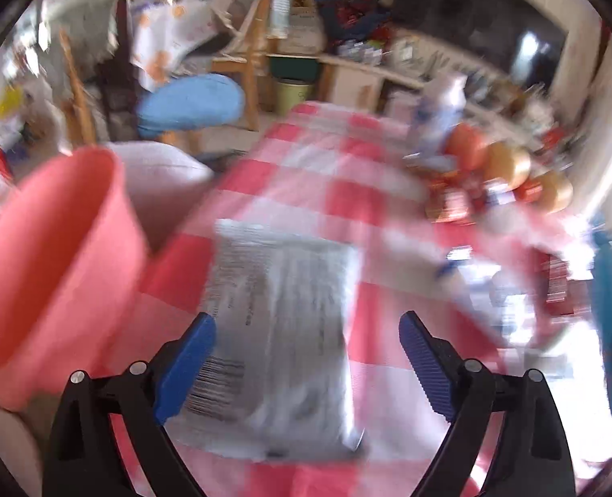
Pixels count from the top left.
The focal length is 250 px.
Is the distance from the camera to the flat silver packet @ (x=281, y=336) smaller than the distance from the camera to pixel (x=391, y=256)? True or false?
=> True
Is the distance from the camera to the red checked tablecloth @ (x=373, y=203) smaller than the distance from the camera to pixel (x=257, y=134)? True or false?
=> True
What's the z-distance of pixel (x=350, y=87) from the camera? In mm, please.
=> 1099 mm
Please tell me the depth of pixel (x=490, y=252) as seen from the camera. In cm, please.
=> 20.2 cm
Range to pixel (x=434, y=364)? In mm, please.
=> 72 mm
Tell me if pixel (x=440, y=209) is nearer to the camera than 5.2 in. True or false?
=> False
